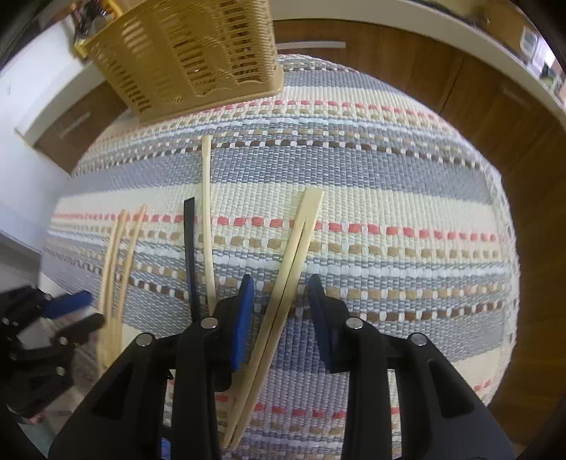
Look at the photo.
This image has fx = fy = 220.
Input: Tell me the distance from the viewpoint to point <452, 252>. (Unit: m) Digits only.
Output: 0.120
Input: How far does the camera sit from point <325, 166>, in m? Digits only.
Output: 0.154
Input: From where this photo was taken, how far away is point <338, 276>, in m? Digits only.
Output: 0.128
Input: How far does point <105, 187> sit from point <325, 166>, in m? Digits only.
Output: 0.240
